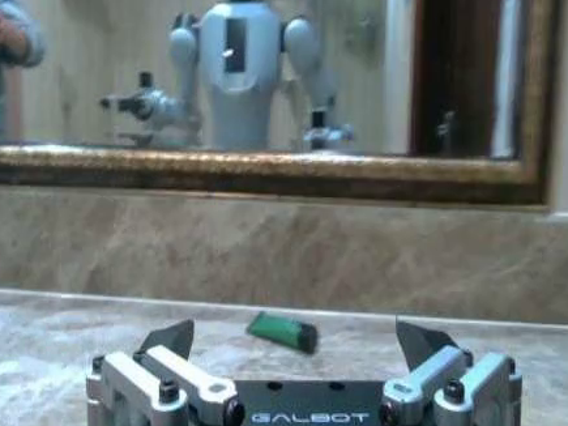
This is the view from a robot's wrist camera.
* **point 560,399 distance from lens:** 46.3cm
* **depth to point 398,225:** 61.9cm
* **excess range of point 515,314 relative to point 62,369:** 13.5cm
